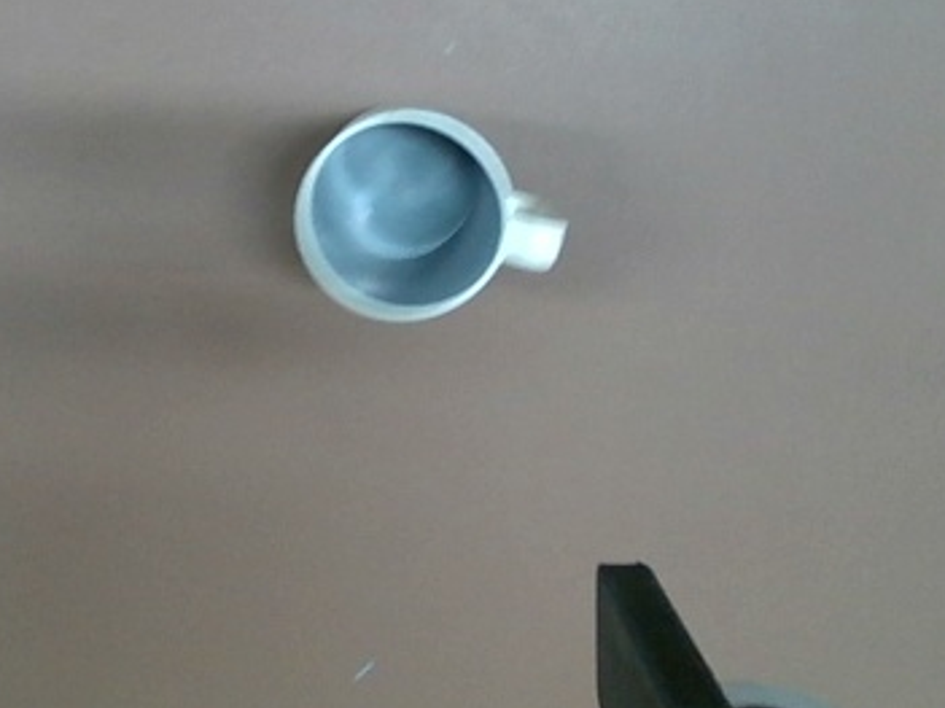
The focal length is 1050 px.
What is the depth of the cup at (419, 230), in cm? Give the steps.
Actual size ≈ 9.6 cm
Endpoints: (331, 139), (477, 290)
Size in the image = √((477 - 331)² + (290 - 139)²) = 210 px
Distance from the camera = focal length × actual size / size in the image = 1050 × 9.6 / 210 = 48.0 cm
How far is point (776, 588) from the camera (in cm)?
52.6
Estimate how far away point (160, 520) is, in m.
0.53
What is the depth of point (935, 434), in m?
0.51
